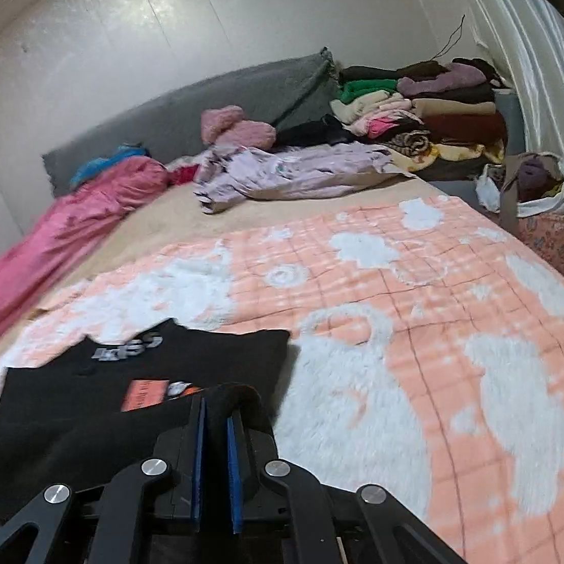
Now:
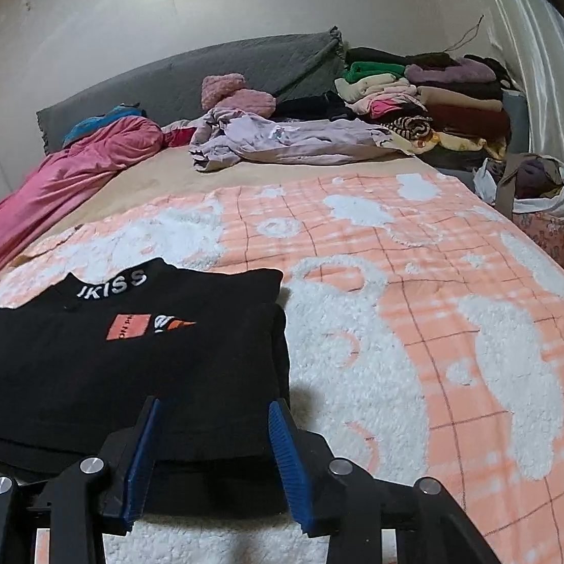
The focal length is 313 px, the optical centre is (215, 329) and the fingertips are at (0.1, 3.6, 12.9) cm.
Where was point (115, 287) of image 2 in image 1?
[131, 350]
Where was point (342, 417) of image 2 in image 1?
[349, 477]
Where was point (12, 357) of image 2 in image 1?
[37, 422]
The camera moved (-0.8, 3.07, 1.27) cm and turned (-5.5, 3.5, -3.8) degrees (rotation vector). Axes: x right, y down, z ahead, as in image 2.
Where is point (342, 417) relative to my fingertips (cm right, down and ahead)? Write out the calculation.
In image 1: (349, 477)
Lens distortion: too large to triangulate
Depth ~ 17.7 cm
Right of the camera ~ 7.9 cm
Down from the camera ~ 5.5 cm
From the fingertips = (right, down, depth) - fingertips = (7.9, 5.5, 17.7) - (0.1, 3.6, 12.9) = (7.8, 1.9, 4.8) cm
Between the fingers? no
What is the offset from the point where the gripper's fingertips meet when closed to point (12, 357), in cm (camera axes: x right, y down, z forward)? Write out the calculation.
In image 1: (37, 422)
Lens distortion: too large to triangulate
Depth ~ 28.3 cm
Right of the camera ~ -21.6 cm
Down from the camera ~ 3.0 cm
From the fingertips = (right, down, depth) - fingertips = (-21.6, 3.0, 28.3) - (0.1, 3.6, 12.9) = (-21.7, -0.6, 15.4) cm
Between the fingers? no
